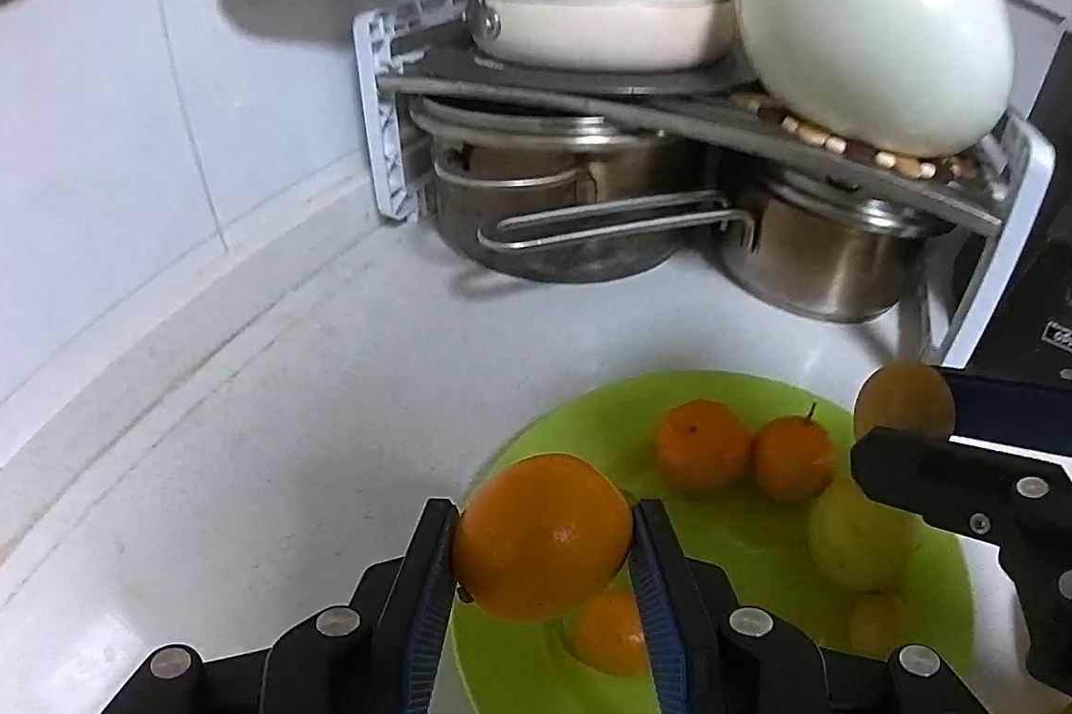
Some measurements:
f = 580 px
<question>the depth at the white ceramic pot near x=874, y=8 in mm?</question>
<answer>180 millimeters</answer>
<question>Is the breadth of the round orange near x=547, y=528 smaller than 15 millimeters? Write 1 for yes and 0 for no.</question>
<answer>0</answer>
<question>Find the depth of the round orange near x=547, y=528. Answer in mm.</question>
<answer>101 millimeters</answer>
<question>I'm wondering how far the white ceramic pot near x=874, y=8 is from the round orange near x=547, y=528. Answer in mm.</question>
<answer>243 millimeters</answer>
